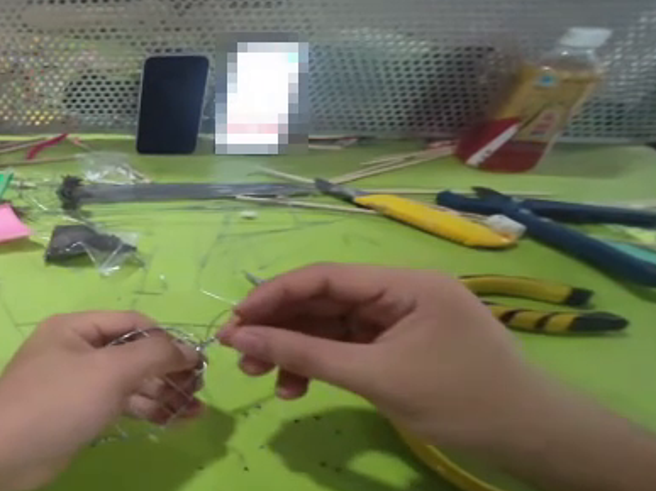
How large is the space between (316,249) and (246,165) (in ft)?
0.606

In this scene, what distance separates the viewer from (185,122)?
24.08 inches

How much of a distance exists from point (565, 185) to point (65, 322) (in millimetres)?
616

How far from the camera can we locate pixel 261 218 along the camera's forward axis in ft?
1.806

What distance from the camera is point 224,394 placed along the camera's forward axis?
0.343 metres

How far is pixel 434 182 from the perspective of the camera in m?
0.701

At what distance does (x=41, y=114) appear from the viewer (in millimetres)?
640

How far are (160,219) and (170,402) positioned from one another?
0.266 meters

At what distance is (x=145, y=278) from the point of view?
1.396 feet

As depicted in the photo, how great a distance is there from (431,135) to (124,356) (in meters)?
0.662

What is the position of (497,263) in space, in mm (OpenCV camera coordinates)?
(124, 18, 583)

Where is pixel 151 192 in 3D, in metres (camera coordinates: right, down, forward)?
(-0.158, -0.070, 0.541)

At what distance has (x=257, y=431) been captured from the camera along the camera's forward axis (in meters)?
0.334

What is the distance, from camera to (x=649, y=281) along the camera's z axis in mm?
579

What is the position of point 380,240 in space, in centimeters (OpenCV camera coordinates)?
(4.1, -0.7, 56.2)

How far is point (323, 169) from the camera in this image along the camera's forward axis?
679 millimetres
